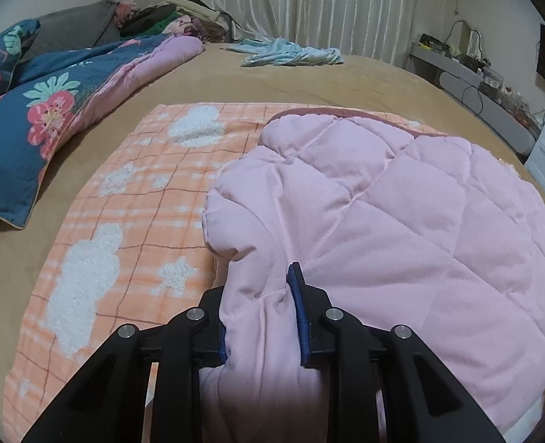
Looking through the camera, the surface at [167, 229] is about 208mm away.
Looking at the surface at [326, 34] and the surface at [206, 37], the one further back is the surface at [326, 34].
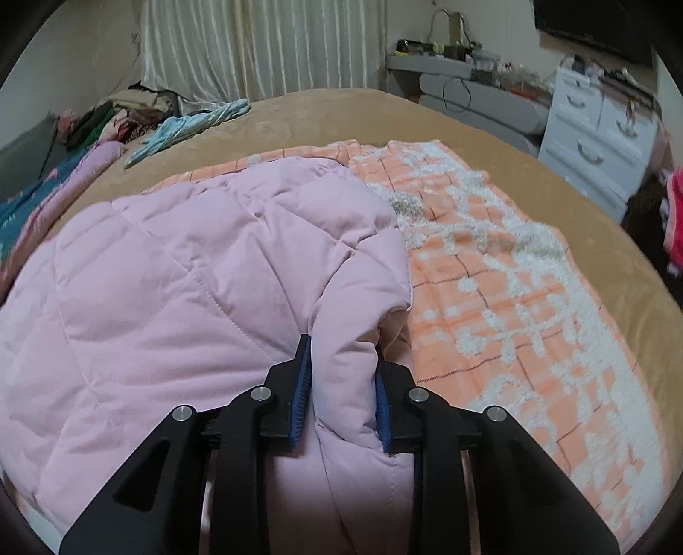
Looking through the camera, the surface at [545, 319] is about 162mm away.
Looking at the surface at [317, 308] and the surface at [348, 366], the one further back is the surface at [317, 308].
